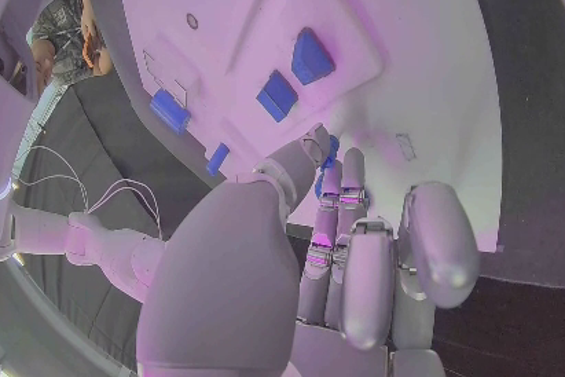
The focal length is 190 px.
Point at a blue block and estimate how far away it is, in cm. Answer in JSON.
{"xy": [312, 62], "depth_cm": 8.2}
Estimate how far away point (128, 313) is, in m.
0.898
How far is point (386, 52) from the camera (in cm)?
7.1
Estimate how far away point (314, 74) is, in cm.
8.3
